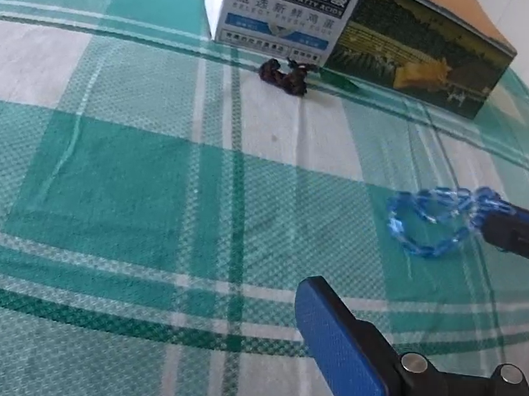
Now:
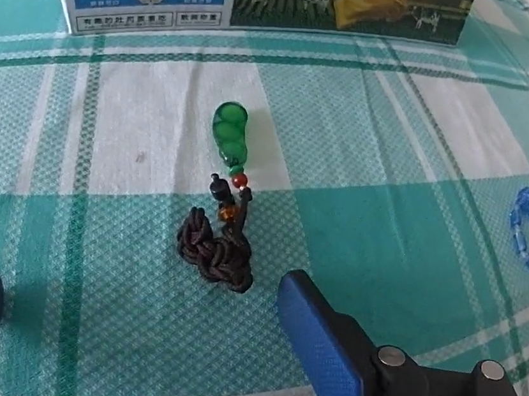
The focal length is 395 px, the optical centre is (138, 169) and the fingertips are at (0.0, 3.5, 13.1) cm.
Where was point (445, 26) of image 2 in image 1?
[468, 104]
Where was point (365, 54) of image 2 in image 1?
[410, 111]
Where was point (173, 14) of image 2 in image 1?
[289, 48]
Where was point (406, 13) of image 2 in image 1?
[442, 88]
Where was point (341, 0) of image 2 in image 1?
[401, 68]
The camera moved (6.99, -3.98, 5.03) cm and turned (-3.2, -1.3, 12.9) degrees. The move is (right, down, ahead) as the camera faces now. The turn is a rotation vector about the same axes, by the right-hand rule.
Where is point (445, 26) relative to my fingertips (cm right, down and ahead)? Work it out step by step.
Match in image 1: (468, 104)
Lens distortion: too large to triangulate
Estimated depth ≈ 19.6 cm
Right of the camera ≈ 21.0 cm
Down from the camera ≈ -9.8 cm
From the fingertips = (right, down, depth) - fingertips = (21.0, -9.8, 19.6) - (0.0, 3.5, 13.1) = (21.0, -13.3, 6.5) cm
Is that point where the fingertips would close? no
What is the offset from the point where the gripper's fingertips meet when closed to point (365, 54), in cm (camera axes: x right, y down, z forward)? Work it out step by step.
Match in image 1: (410, 111)
Lens distortion: too large to triangulate
Estimated depth ≈ 19.5 cm
Right of the camera ≈ 13.2 cm
Down from the camera ≈ -6.7 cm
From the fingertips = (right, down, depth) - fingertips = (13.2, -6.7, 19.5) - (0.0, 3.5, 13.1) = (13.2, -10.2, 6.4) cm
Is that point where the fingertips would close? no
